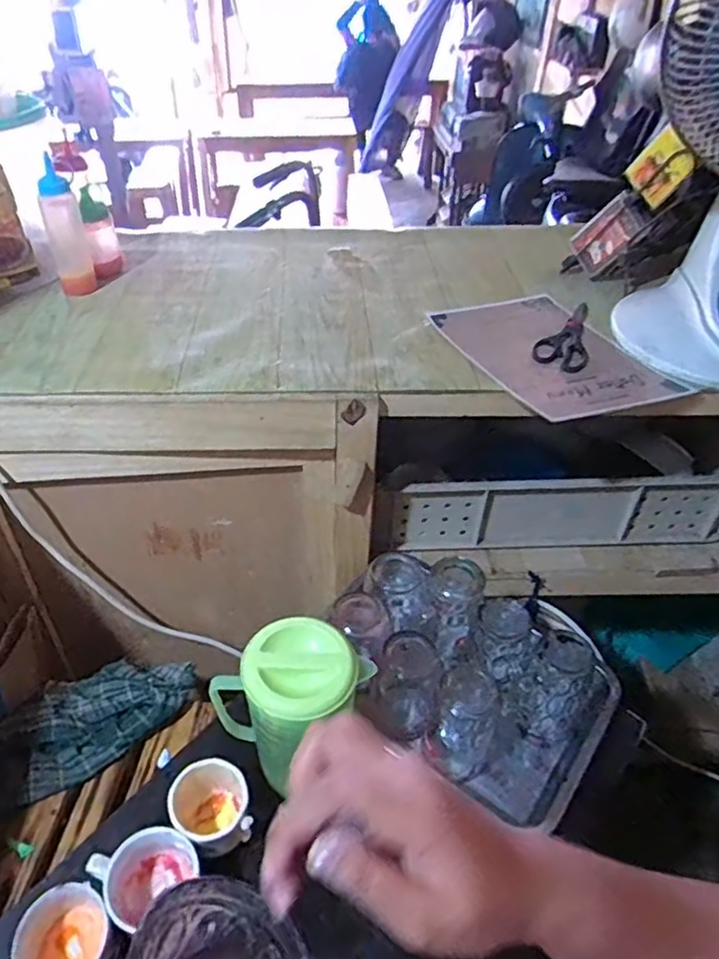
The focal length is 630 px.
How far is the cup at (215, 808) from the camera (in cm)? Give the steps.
Edges: (211, 757), (211, 858)
Actual span ≈ 10.3 cm
Span in pixels = 858 - 757 = 101 px
Distance from the camera = focal length × actual span / span in pixels = 630 × 10.3 / 101 = 64.2 cm
